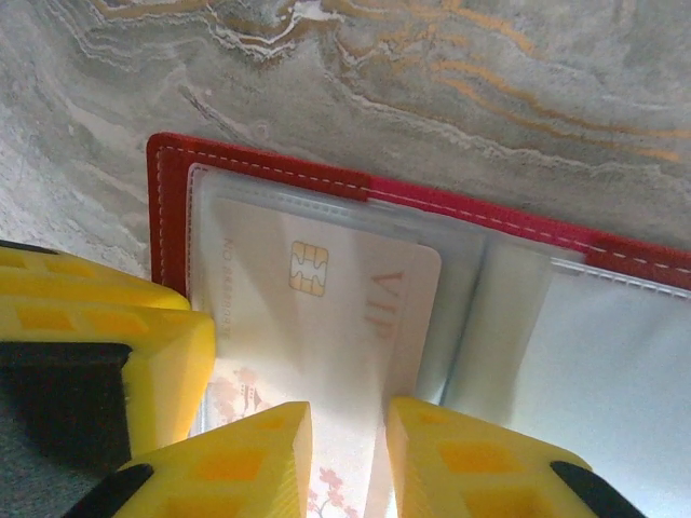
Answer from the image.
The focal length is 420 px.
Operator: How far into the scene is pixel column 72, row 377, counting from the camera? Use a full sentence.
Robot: As far as I can tell, pixel column 72, row 377 is 6.3 centimeters from the camera.
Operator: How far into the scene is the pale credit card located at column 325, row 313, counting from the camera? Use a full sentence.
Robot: As far as I can tell, the pale credit card located at column 325, row 313 is 9.4 centimeters from the camera.
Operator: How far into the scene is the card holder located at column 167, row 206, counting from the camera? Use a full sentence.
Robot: As far as I can tell, the card holder located at column 167, row 206 is 10.8 centimeters from the camera.
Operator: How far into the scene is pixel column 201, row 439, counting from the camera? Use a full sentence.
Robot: As far as I can tell, pixel column 201, row 439 is 7.2 centimeters from the camera.
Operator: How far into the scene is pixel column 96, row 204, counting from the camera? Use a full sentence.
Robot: As far as I can tell, pixel column 96, row 204 is 12.8 centimeters from the camera.
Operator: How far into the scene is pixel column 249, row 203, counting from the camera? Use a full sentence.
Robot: As far as I can tell, pixel column 249, row 203 is 9.6 centimeters from the camera.
